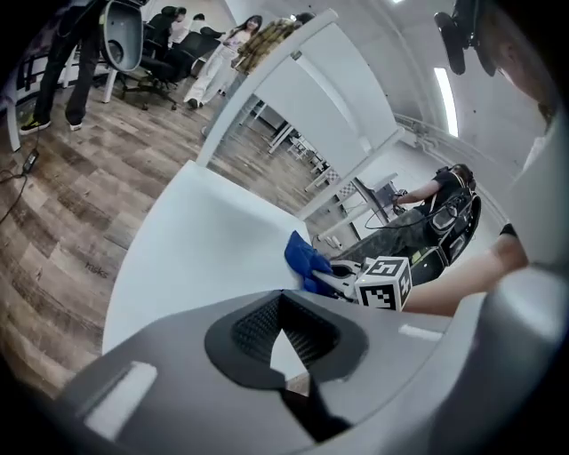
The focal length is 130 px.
**Question:** Where along the depth axis is the spot at 294,205, counting from the camera?
**Answer:** Close to 162.6 centimeters.

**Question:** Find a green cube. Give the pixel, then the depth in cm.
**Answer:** I don't see the green cube anywhere in the frame.

**Question:** Can you see the cloth?
**Answer:** Yep.

**Question:** Which of the spot at 319,272 and the spot at 268,197 is at the front, depth-wise?
**Answer:** The spot at 319,272 is in front.

